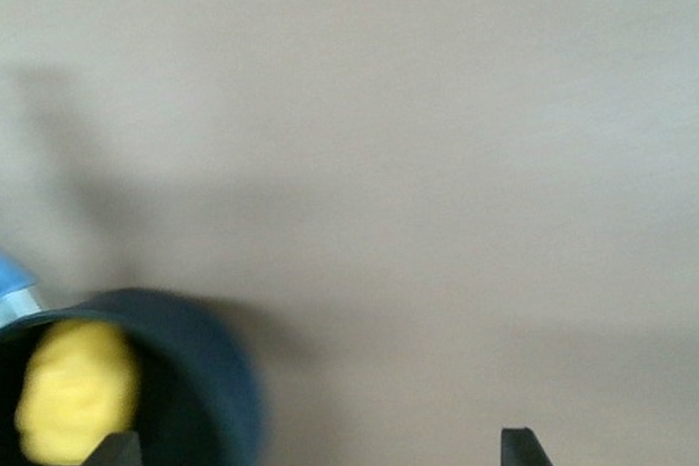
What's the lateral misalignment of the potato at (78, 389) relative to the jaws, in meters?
0.136 meters left, approximately.
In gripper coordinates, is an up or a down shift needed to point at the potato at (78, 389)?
The gripper should go down.
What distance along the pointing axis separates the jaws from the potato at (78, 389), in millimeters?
151 millimeters forward.
